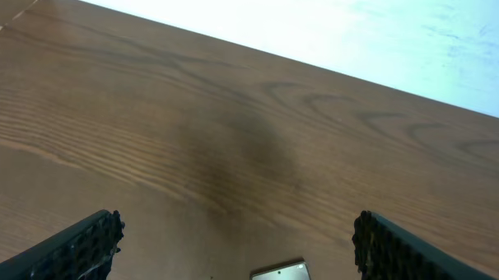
> How far left/right, up/down and in/out from the fingertips is the phone?
Move the gripper 8 cm to the right, 25 cm down and 17 cm forward.
